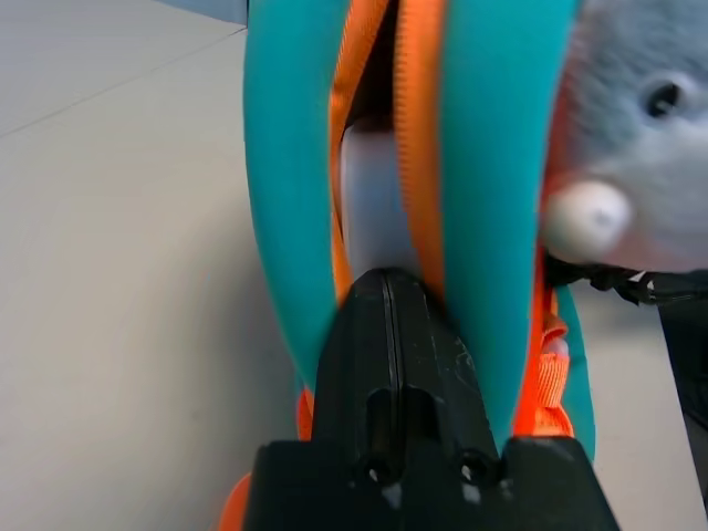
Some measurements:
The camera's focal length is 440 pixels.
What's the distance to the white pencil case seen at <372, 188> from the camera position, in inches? It's 4.2 inches away.
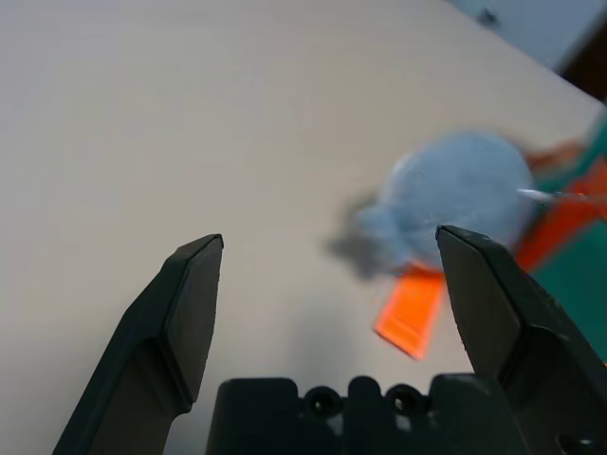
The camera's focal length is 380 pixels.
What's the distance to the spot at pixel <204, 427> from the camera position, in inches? It's 6.0 inches away.
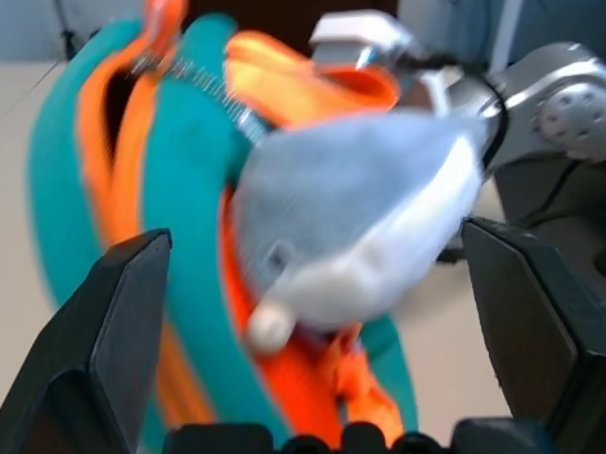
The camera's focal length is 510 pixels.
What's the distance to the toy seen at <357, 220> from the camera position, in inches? It's 6.1 inches away.
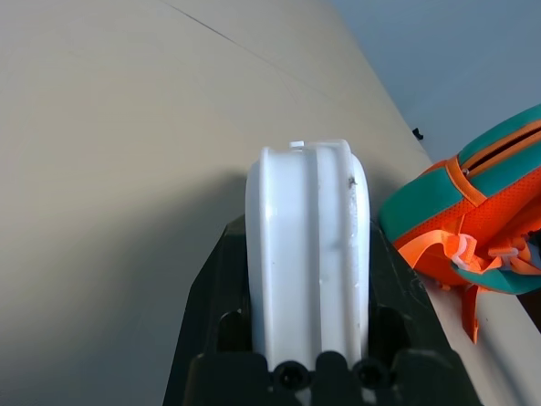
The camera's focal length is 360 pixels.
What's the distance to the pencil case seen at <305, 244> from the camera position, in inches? It's 3.3 inches away.
